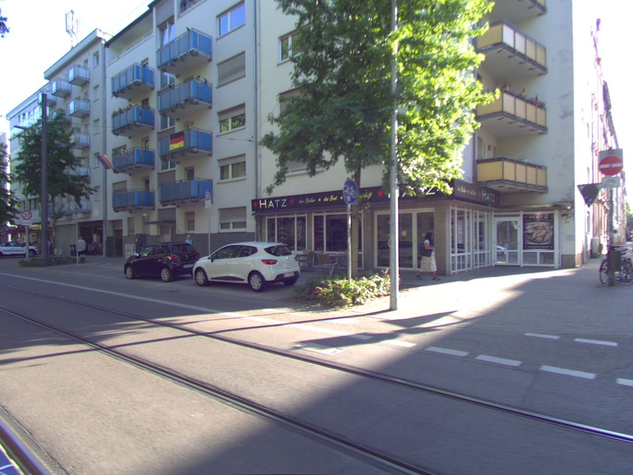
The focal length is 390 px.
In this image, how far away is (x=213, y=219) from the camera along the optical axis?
22688 mm

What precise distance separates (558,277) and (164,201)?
796 inches

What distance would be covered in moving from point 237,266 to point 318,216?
265 inches

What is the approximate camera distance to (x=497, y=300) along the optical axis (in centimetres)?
1010

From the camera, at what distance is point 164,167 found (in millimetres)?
27222

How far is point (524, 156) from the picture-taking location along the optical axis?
19941 mm

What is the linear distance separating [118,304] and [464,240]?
42.1ft

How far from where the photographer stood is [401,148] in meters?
9.07

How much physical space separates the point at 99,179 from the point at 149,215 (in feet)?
27.2

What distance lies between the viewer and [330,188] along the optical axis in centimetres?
1762

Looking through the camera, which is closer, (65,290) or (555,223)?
(65,290)

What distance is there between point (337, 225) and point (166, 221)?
11.5 meters

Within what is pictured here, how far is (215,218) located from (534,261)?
1631cm

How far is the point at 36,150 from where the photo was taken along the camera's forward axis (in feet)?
78.9

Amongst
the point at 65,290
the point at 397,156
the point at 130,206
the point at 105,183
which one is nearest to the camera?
the point at 397,156

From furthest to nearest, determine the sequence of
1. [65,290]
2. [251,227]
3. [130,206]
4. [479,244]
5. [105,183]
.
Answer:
[105,183], [130,206], [251,227], [479,244], [65,290]

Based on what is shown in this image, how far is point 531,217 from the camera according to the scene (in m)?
18.7

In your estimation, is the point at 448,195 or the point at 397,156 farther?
the point at 448,195

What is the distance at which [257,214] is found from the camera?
20.5m

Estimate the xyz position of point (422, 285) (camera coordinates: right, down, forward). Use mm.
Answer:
(3383, 1506, 13010)

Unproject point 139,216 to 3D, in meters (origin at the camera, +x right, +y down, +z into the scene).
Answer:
(-12.97, -1.46, 27.93)

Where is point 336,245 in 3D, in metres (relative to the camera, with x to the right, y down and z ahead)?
(1.04, 0.40, 21.18)

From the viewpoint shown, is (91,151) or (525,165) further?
(91,151)
